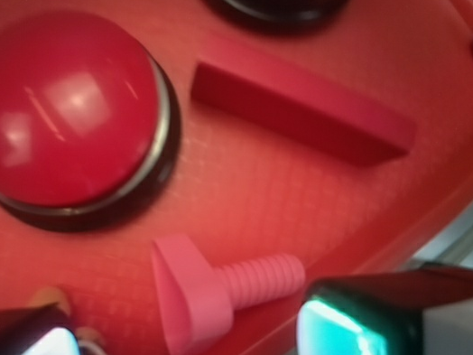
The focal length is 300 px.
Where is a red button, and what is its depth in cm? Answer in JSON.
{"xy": [61, 103], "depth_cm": 9.1}
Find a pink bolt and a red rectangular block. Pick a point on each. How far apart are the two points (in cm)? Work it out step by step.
Pink bolt: at (199, 294), depth: about 8.5 cm
Red rectangular block: at (250, 83), depth: about 10.7 cm
Difference in the image plane: about 7.4 cm
Depth difference = 10.7 - 8.5 = 2.2 cm
Straight-line distance = sqrt(difference in the image plane^2 + depth difference^2) = sqrt(7.4^2 + 2.2^2) = 7.7 cm
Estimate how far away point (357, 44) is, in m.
0.147
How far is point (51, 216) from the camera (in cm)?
10.3
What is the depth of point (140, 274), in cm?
12.5
